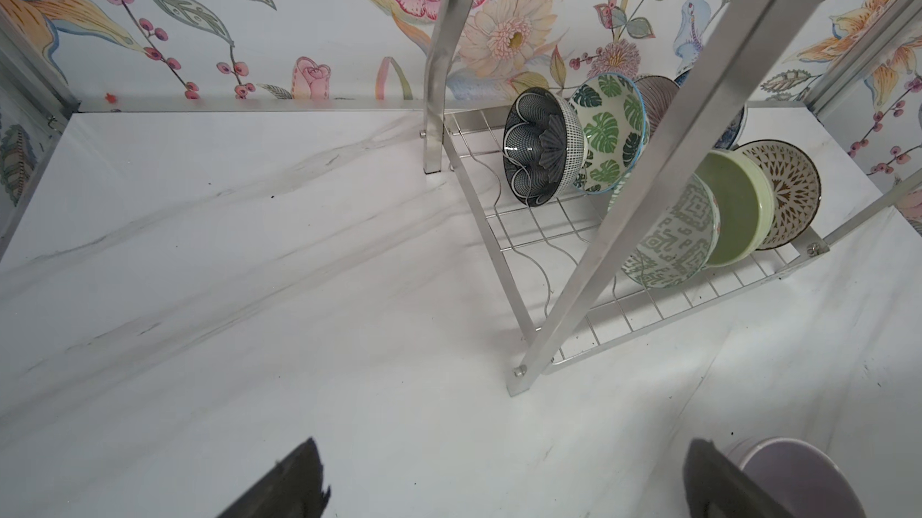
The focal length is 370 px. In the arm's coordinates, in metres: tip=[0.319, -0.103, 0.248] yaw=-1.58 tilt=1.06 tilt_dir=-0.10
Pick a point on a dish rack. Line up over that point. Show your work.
Dish rack: pixel (537, 254)
Spot straight below the gripper: (449, 502)
Error right in the picture ≈ 0.082 m
Error up in the picture ≈ 0.227 m
Picture right, in the arm's axes = (cos(yaw), sin(yaw)) = (cos(-1.58), sin(-1.58)) = (-0.009, -1.000)
Picture up, in the arm's axes = (-sin(yaw), cos(yaw)) = (1.000, -0.009)
Move = error right × picture right + error up × picture up = 0.082 × (-0.009, -1.000) + 0.227 × (1.000, -0.009) = (0.226, -0.084) m
Target = tip + move = (0.319, -0.103) + (0.226, -0.084) = (0.545, -0.187) m
Distance to move = √(0.226² + (-0.084)²) = 0.241 m
Lined up already (within 0.02 m)? 0.241 ≥ 0.02, so no
